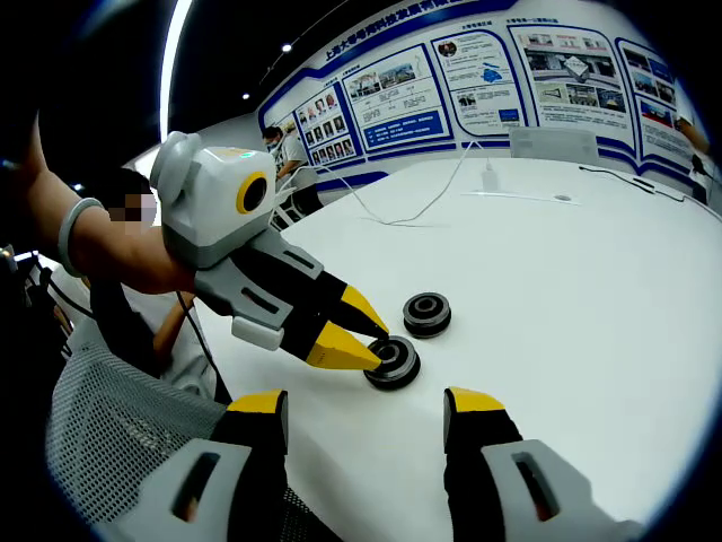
Estimate the small metal wheel at (426, 311)'s real width, not how big it looks in the image.
0.040m

